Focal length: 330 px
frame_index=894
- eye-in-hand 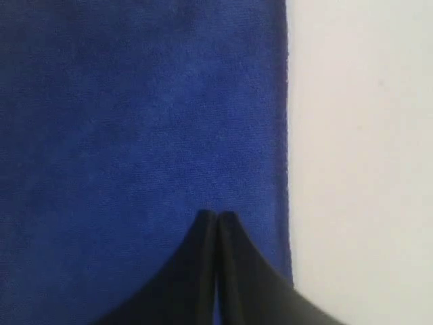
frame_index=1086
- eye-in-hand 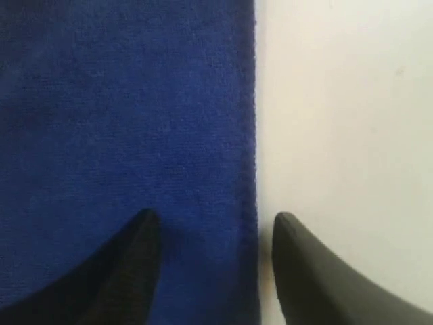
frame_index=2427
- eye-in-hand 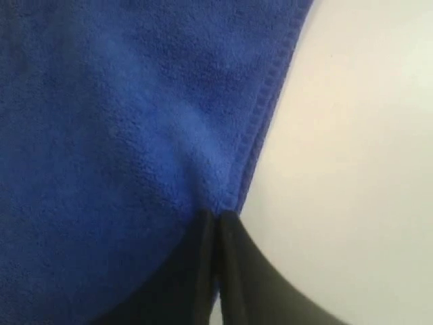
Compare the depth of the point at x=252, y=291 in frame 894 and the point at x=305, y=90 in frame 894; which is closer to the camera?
The point at x=252, y=291 in frame 894
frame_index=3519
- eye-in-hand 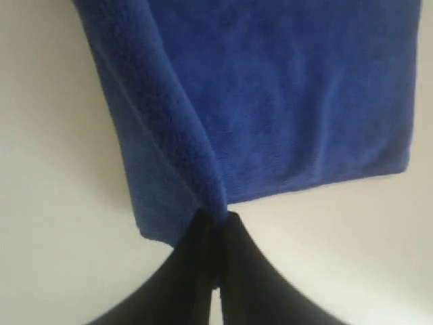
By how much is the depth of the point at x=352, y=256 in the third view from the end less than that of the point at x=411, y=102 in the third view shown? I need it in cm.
2.7 cm
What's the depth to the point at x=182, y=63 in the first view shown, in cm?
16.6 cm
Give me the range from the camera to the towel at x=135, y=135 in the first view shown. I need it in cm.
17.1 cm
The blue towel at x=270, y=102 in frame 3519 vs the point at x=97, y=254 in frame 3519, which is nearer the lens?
The point at x=97, y=254 in frame 3519
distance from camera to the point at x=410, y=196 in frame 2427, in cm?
14.7 cm
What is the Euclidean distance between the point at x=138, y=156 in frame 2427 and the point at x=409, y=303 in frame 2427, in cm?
12.9 cm
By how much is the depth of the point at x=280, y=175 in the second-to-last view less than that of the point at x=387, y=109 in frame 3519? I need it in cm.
12.3 cm
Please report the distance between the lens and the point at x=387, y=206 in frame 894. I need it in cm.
17.8 cm
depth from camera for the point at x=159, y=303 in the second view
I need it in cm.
12.1 cm
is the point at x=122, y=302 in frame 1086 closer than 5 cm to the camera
No
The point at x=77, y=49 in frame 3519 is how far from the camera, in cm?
17.2 cm
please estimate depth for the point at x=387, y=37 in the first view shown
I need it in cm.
16.7 cm
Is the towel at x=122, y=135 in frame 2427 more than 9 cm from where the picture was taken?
Yes
